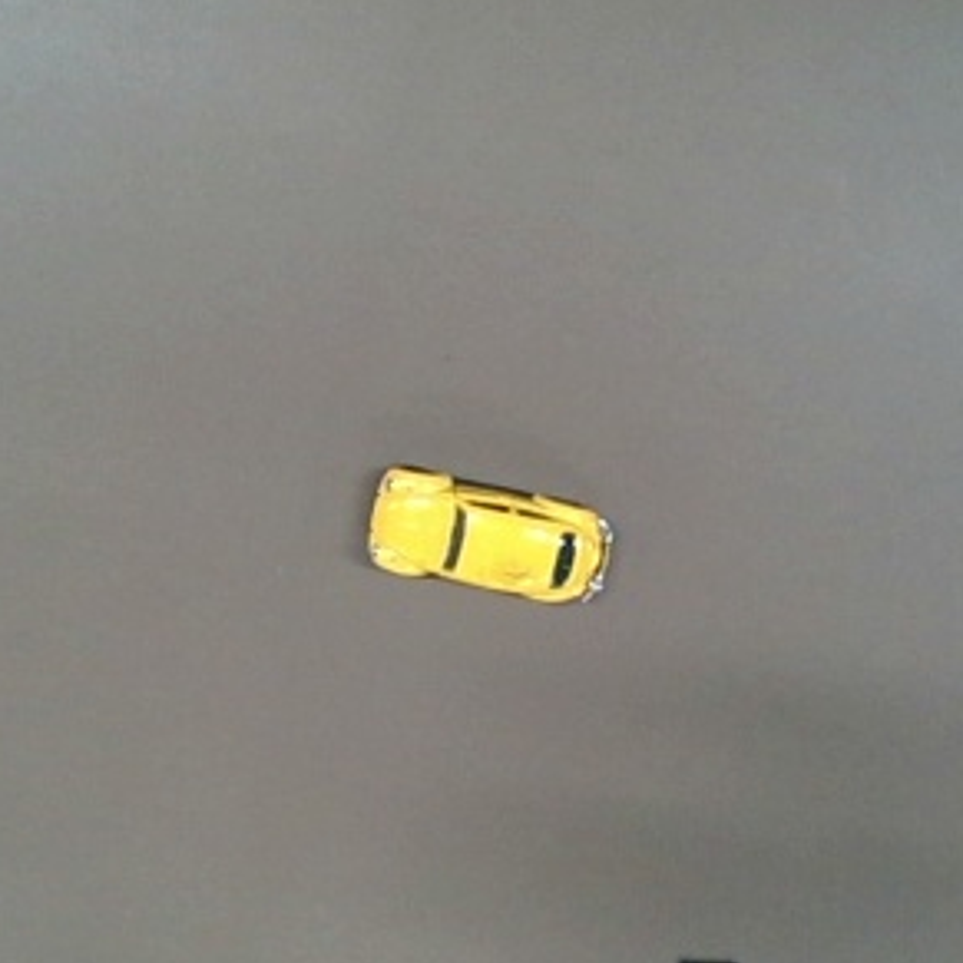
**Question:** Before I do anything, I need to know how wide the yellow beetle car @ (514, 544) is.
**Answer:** 1.8 inches or so.

